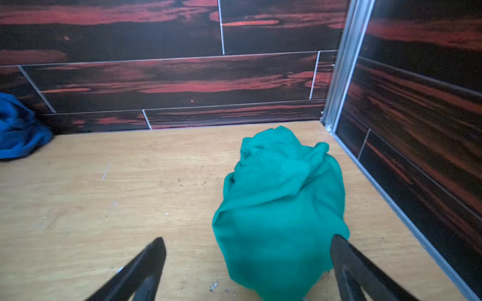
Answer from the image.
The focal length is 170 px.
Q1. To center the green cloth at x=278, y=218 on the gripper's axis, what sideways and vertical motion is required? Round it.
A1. Right: 4 centimetres; down: 4 centimetres

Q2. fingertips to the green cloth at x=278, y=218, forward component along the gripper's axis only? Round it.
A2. 5 centimetres

